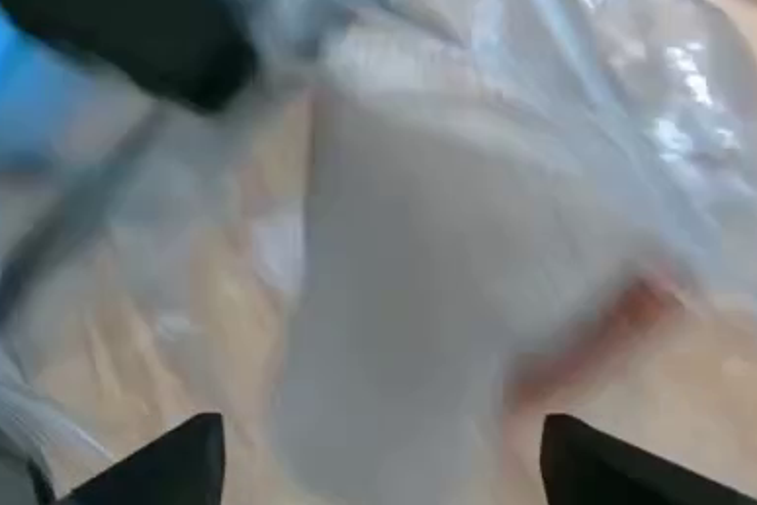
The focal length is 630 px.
> Determine the axial distance between the fingertips and the bandage located at (403, 312).
About 13.8 in
> What left-right shift would put the TCP in line with the bandage located at (403, 312)?
1.8 in right
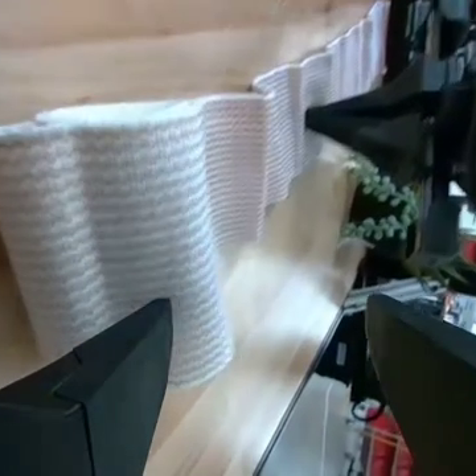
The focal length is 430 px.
> Determine the axial distance between the fingertips and the roll located at (126, 232).
About 0.3 in
> What left-right shift would put the TCP in line with the roll located at (126, 232)?
1.5 in left
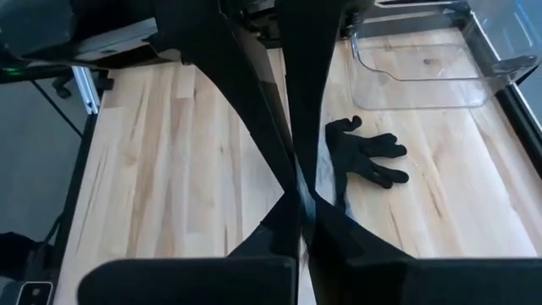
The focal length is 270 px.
> Determine the axial distance between the fingertips and the glove located at (365, 158).
About 10.9 in
> What left-right shift would put the TCP in line with the glove located at (365, 158)?
4.7 in right
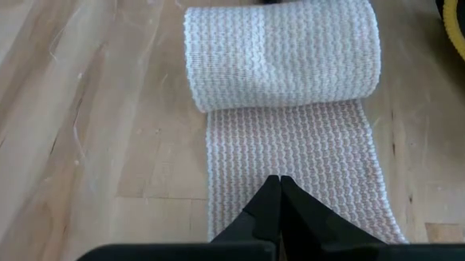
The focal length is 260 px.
> Determine the axial distance between the fingertips and the rolled bandage located at (281, 59).
About 0.4 in
